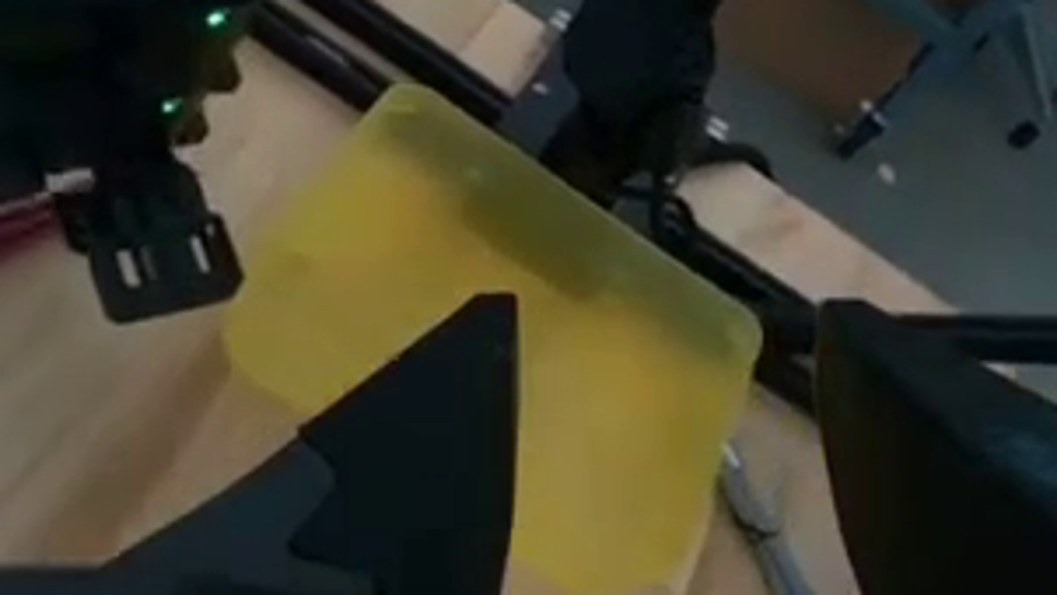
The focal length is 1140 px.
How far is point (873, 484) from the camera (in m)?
0.09
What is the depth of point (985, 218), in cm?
260.2
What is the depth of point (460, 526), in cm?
7.6
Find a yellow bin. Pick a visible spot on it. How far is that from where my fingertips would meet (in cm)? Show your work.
Where the fingertips would meet: at (679, 359), depth ≈ 11.0 cm
Yellow bin: at (432, 222), depth ≈ 68.3 cm
Forward = object depth − fingertip depth = 68.3 − 11.0 = 57.3 cm
Right of the fingertips ≈ -9.6 cm
Down from the fingertips ≈ 1.7 cm
Total distance = √(forward² + right² + down²) = √(57.3² + (-9.6)² + 1.7²) = 58.1 cm
